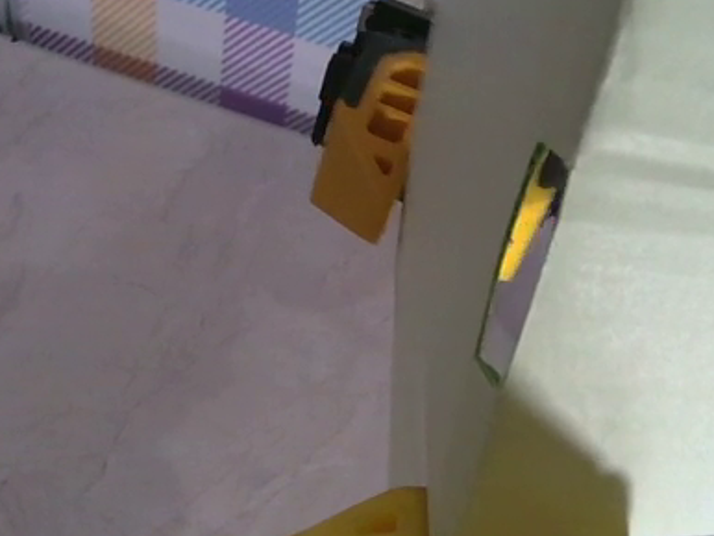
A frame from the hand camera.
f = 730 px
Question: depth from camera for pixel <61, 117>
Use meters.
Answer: 0.773 m.

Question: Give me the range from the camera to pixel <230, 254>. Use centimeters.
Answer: 64.4 cm.

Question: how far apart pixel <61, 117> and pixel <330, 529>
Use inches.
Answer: 30.5 in.

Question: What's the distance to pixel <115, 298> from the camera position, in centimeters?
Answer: 58.4 cm.

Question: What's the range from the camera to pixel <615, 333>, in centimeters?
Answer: 6.4 cm.

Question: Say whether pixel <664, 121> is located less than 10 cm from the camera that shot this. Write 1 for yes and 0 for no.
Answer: 1

